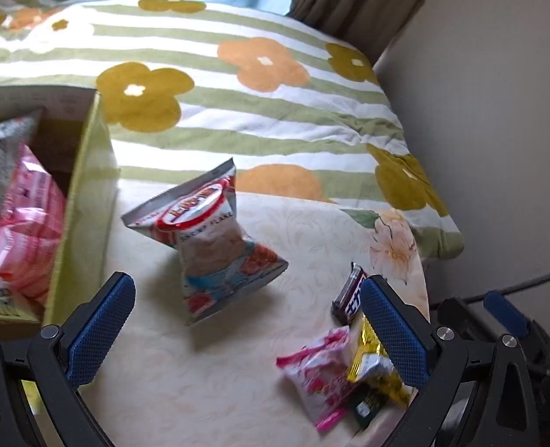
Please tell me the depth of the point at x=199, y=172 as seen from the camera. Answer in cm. 52.5 centimetres
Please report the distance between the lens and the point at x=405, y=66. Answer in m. 0.938 metres
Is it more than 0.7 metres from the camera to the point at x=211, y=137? No
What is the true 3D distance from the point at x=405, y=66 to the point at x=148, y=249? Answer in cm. 121.5 centimetres
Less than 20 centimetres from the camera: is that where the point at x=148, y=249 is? No
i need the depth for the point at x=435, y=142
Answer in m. 0.815 metres
